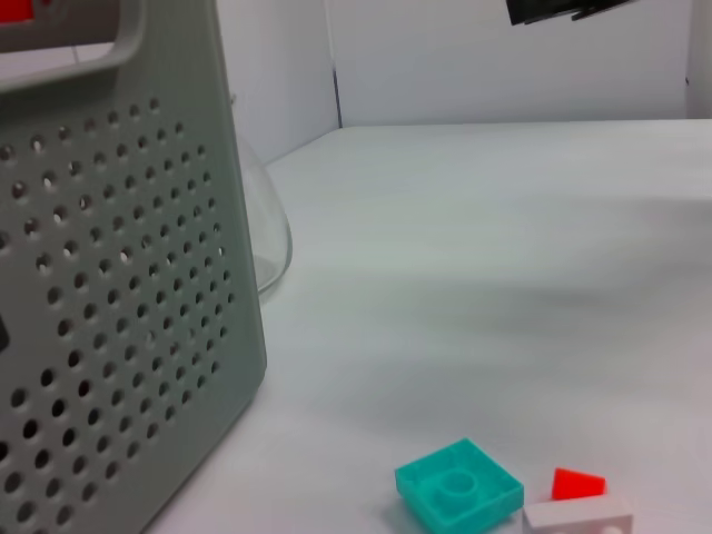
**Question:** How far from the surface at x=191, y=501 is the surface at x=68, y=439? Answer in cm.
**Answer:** 7.3 centimetres

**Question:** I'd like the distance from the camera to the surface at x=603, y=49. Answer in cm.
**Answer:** 70.8 centimetres

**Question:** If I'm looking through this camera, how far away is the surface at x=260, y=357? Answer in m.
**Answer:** 0.308 metres

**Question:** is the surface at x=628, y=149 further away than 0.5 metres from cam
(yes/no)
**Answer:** Yes

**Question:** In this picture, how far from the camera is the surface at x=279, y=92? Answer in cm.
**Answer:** 73.9 centimetres

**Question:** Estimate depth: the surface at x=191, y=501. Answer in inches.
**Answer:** 10.2 inches

